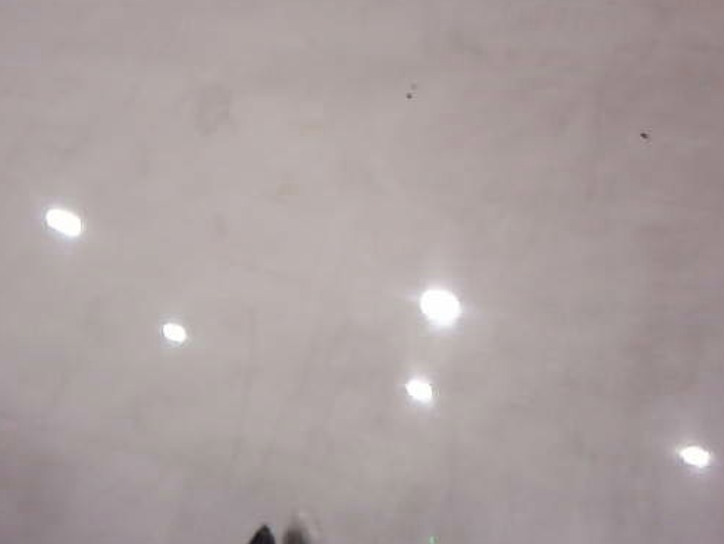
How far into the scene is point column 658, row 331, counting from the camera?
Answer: about 11.9 in
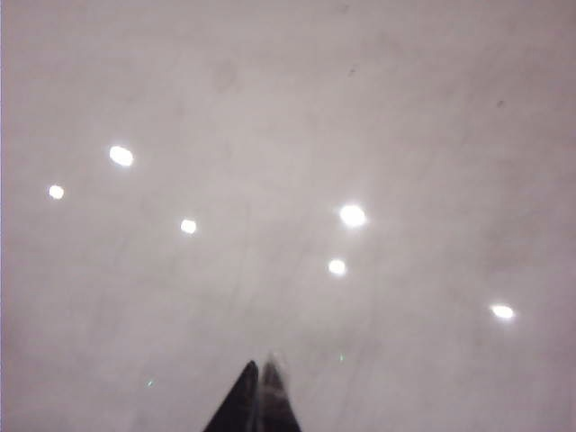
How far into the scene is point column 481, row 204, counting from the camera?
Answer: about 11.5 in
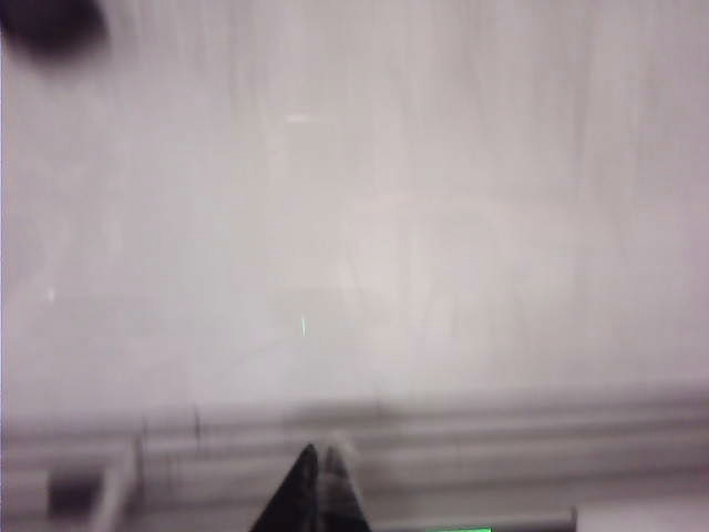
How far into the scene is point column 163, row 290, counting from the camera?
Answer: about 14.0 in
